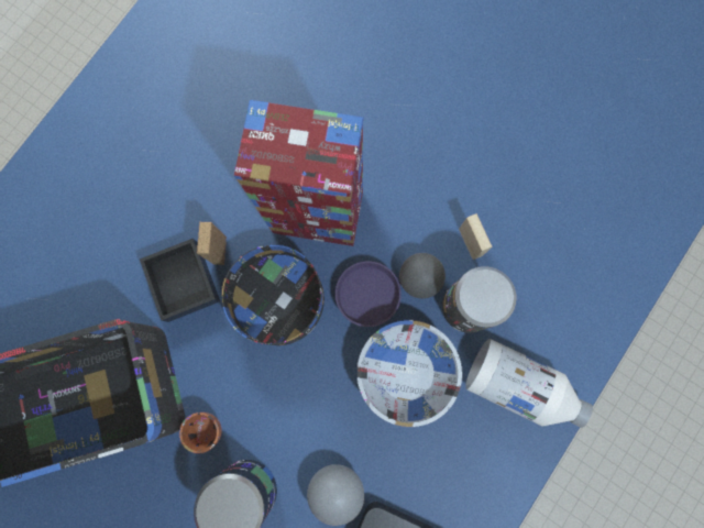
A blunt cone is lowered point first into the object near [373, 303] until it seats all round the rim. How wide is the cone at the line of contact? 78 mm
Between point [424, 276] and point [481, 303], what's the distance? 93 mm
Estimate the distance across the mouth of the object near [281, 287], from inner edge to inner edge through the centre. 116 mm
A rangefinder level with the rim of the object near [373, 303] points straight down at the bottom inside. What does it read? 18 mm
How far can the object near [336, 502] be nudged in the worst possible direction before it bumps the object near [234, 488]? 39 mm
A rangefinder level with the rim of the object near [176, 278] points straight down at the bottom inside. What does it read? 26 mm
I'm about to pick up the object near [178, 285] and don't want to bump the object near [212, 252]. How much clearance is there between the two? 8 mm
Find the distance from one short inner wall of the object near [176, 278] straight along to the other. 74 mm
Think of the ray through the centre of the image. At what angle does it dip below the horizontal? 80 degrees
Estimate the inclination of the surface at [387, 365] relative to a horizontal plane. 1 degree
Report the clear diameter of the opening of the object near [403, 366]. 113 mm
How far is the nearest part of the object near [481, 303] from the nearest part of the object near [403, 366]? 21 mm
